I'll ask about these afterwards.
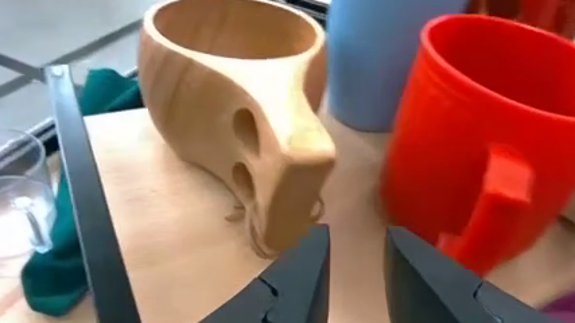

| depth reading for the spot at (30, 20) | 250 cm |
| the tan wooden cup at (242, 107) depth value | 17 cm |
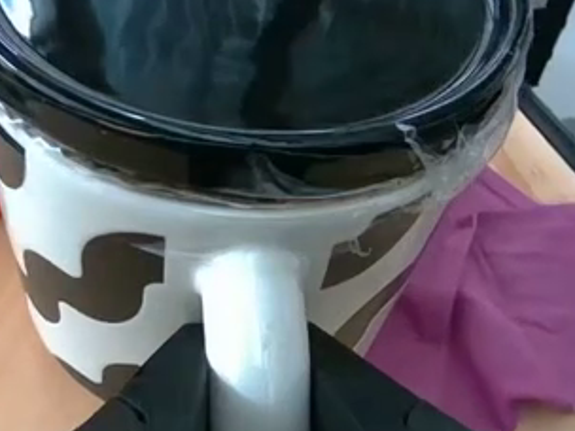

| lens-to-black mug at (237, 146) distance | 9 cm |
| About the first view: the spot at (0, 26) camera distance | 241 cm |
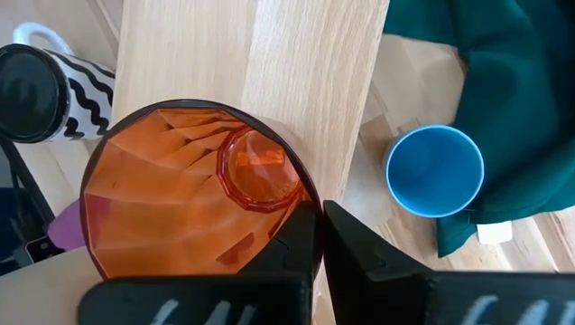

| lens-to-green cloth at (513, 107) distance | 27 cm |
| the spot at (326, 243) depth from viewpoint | 9 cm |
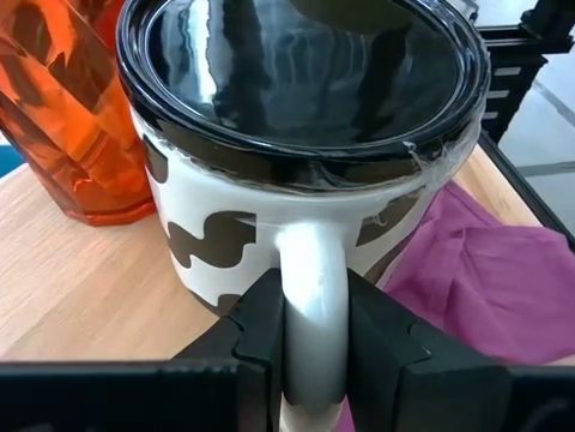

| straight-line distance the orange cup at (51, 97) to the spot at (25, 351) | 10 cm |
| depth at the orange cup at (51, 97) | 14 cm |
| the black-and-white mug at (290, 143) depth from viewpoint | 9 cm |
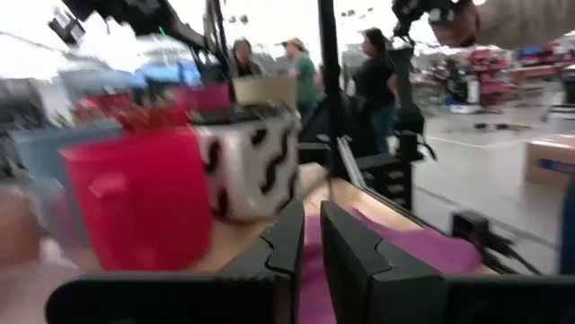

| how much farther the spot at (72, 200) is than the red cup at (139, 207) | 7 cm |
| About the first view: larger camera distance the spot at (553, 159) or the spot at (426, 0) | The spot at (426, 0) |
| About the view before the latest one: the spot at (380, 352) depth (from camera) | 7 cm |
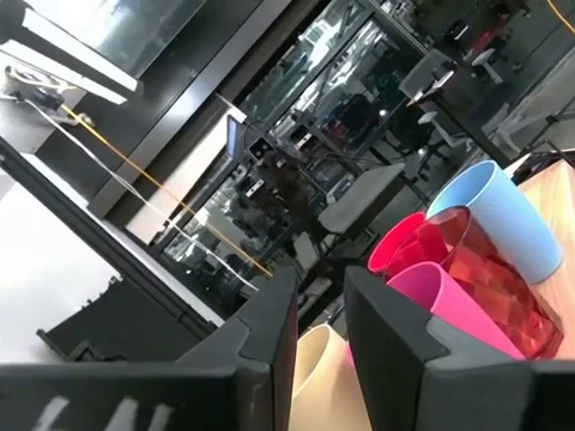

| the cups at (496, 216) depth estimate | 33 cm |
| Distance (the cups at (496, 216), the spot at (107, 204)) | 378 cm |
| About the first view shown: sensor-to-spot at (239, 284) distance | 18 cm |
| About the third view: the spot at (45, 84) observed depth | 31 cm |
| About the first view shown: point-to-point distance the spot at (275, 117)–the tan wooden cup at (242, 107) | 2 cm |
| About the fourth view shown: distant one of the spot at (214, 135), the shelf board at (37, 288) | The shelf board at (37, 288) |
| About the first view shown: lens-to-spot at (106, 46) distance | 240 cm |
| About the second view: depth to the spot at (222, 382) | 8 cm |
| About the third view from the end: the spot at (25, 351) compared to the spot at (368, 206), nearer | The spot at (368, 206) |
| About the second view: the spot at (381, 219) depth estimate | 10 cm |
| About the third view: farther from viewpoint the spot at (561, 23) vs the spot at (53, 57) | The spot at (53, 57) |
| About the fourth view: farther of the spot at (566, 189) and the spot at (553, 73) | The spot at (553, 73) |
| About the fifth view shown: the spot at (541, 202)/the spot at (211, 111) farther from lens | The spot at (541, 202) |
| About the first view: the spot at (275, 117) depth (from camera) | 15 cm |
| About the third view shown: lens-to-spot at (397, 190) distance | 32 cm |
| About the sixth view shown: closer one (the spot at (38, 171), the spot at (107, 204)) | The spot at (38, 171) |
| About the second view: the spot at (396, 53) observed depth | 11 cm |
